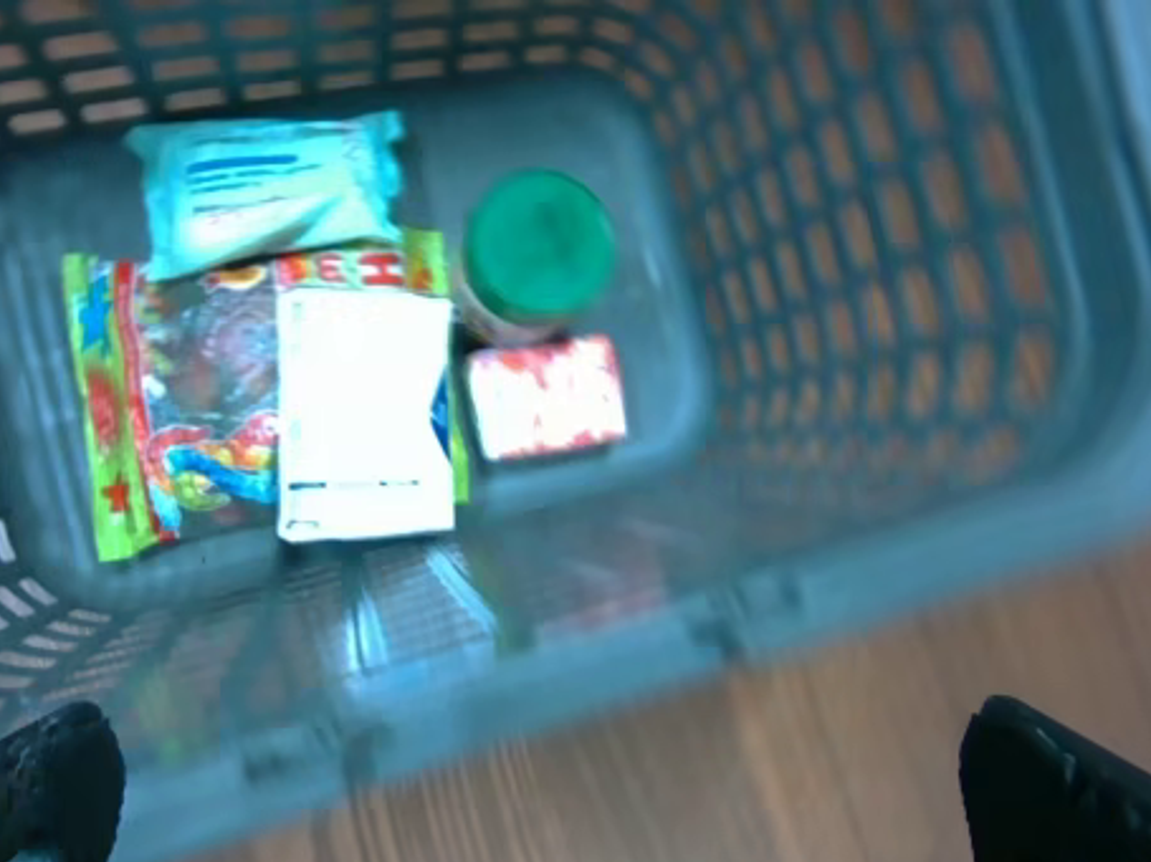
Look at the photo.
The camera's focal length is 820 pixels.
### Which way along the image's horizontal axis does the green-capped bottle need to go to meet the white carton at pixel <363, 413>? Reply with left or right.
Left

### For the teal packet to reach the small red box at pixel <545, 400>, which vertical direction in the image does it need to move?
Down

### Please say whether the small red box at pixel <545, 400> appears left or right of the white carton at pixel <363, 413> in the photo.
Right

